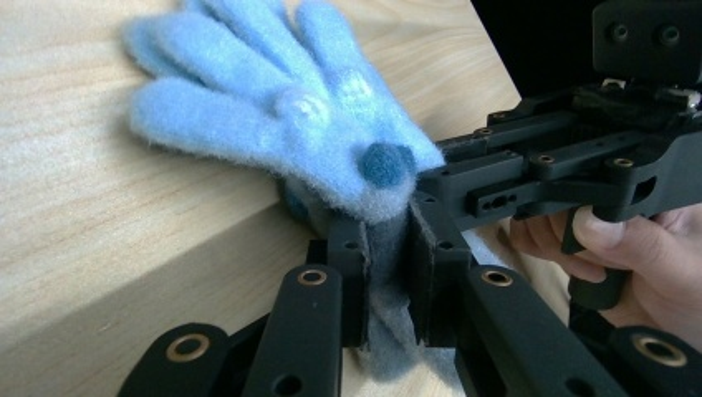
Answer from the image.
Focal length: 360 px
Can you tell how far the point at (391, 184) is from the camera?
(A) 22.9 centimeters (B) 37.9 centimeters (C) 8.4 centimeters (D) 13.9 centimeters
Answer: C
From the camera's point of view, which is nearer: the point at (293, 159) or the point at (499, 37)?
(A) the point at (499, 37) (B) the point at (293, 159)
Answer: B
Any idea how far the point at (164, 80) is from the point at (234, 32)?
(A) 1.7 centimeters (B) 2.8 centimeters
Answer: B
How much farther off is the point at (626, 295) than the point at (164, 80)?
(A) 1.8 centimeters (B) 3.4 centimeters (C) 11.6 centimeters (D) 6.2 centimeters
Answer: C
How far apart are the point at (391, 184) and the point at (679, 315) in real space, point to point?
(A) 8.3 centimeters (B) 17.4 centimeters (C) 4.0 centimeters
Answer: B
